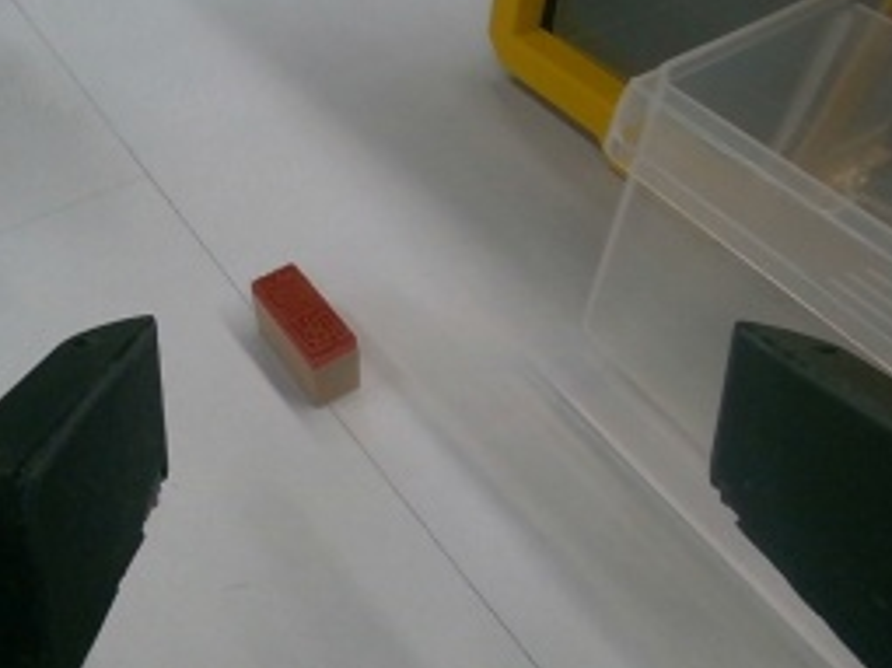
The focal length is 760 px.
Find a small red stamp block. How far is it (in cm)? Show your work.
Position in the image: (302, 327)
Edge pixels: (267, 277), (350, 390)
Apparent span = √((350 − 267)² + (390 − 277)²) = 140 px
Actual span ≈ 4.0 cm
Distance from the camera = focal length × actual span ÷ apparent span = 760 × 4.0 ÷ 140 = 21.7 cm
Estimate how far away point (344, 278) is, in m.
0.255
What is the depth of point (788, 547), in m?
0.086
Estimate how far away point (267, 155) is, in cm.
29.4
